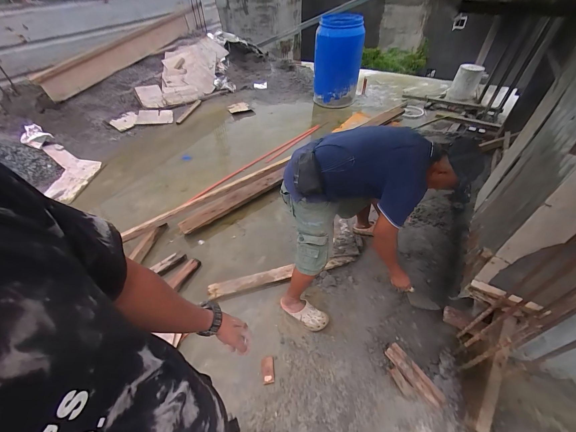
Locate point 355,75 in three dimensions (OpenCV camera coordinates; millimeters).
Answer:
(651, -1346, 2480)

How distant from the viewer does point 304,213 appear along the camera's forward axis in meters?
1.17

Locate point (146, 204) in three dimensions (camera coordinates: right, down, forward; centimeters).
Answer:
(-111.5, -9.4, 204.6)

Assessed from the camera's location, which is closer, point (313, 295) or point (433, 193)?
point (313, 295)

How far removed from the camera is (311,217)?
3.818 ft

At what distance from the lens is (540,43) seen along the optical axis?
75.20 inches

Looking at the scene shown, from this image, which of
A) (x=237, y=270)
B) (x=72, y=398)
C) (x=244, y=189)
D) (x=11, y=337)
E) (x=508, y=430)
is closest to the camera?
(x=11, y=337)

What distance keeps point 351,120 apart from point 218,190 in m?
1.62

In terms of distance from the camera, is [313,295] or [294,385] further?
[313,295]

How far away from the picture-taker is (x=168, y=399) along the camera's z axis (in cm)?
27.0

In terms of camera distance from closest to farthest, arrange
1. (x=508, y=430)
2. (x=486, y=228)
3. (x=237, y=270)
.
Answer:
(x=508, y=430)
(x=486, y=228)
(x=237, y=270)

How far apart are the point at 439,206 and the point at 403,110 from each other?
1192mm

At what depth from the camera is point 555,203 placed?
765 mm

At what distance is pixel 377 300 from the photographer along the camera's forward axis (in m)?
1.46

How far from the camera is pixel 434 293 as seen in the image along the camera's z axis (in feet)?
4.62

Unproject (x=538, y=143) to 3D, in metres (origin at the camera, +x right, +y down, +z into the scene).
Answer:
(1.172, -0.337, 1.212)

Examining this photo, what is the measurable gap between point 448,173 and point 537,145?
61.5 cm

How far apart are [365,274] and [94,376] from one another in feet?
5.01

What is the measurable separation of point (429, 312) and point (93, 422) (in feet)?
4.83

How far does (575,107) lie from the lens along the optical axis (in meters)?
0.96

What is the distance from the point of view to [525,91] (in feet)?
5.76

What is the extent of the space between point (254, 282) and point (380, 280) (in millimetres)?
746

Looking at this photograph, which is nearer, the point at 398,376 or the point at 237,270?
the point at 398,376
